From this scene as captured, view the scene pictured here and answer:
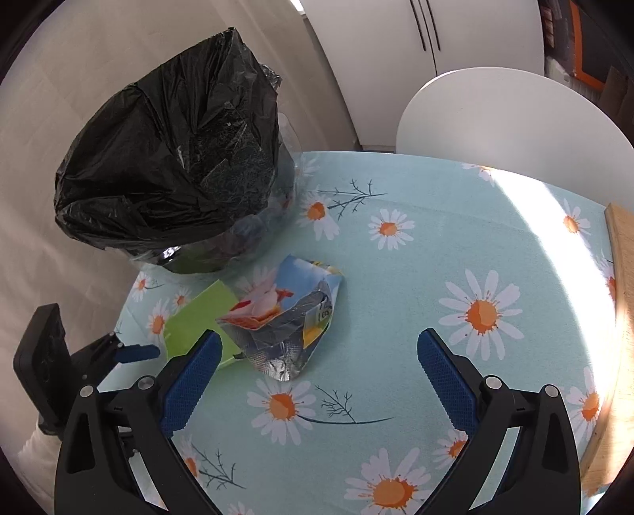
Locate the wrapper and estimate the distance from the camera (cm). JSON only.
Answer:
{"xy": [285, 324], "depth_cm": 15.1}

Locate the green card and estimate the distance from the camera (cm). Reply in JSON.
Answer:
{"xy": [197, 321], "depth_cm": 18.9}

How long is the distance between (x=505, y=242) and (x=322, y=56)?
121.3 cm

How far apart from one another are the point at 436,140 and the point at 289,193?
0.637 feet

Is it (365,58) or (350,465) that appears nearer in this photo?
(350,465)

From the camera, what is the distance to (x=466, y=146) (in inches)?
8.84

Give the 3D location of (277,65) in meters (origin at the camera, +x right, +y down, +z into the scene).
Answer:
(-0.137, -0.710, 0.651)

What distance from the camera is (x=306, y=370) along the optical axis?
0.543ft

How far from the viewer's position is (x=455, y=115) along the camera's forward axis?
214mm

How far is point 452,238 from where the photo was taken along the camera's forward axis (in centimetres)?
16.9

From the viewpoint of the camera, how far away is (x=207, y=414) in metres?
0.174

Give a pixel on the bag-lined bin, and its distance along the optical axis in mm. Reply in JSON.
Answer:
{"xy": [174, 174], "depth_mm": 119}

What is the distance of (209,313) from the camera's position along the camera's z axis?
0.624 feet

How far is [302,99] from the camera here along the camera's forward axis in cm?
79.8

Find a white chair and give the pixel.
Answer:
[507,118]

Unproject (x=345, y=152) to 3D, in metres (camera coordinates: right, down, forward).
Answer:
(0.035, -0.131, 0.265)

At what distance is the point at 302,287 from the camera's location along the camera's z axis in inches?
6.59

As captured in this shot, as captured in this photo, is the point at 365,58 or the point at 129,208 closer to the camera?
the point at 129,208

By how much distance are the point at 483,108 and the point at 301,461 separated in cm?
38.7

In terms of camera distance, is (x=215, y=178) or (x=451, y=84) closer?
(x=215, y=178)

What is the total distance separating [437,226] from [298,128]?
2.736ft

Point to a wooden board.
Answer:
[622,300]
